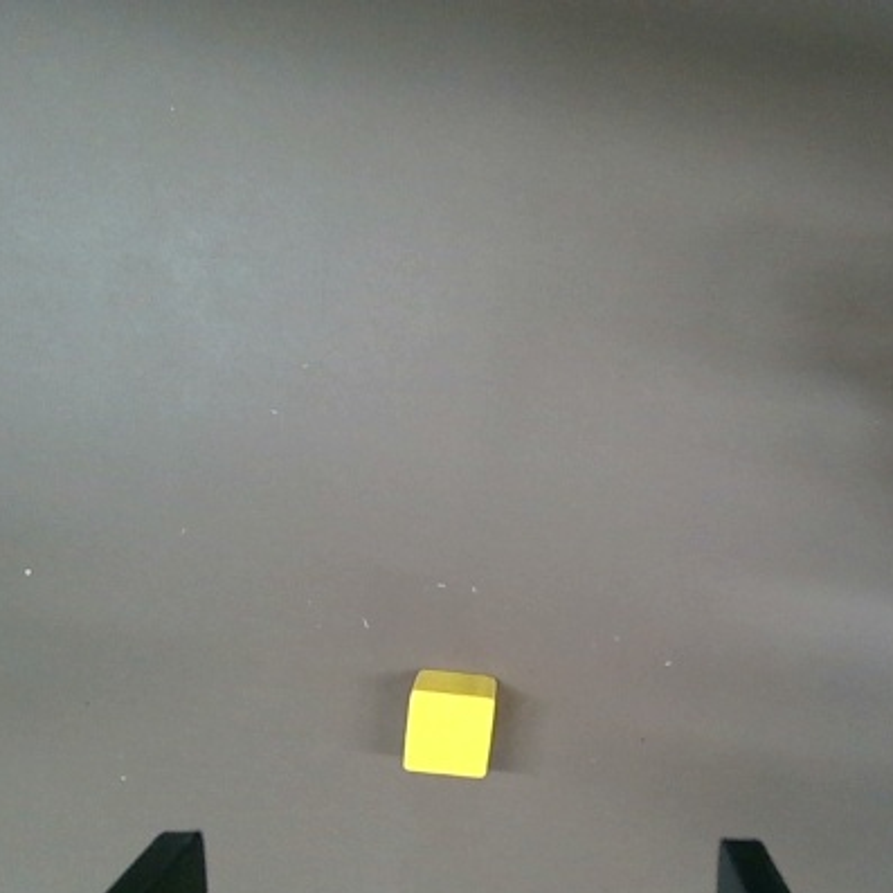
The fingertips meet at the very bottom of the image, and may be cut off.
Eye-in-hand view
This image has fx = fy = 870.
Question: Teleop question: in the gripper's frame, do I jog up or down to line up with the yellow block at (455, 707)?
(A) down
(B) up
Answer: (A) down

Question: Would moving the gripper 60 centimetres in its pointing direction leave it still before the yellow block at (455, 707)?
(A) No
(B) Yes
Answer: (A) No

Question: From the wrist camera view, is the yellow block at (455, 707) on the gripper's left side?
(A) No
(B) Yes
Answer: (B) Yes

